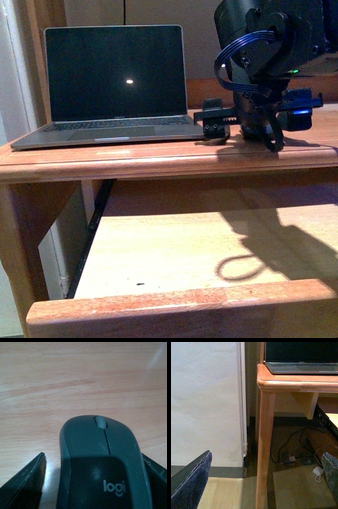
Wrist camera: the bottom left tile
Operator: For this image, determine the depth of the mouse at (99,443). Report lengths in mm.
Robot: 86
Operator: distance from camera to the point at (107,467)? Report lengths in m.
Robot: 0.077
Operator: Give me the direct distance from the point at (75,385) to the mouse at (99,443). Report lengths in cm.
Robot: 9.2
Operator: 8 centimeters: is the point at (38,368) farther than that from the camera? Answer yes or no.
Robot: Yes.
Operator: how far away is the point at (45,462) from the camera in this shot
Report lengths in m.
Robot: 0.099
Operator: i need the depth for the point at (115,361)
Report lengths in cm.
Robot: 19.5
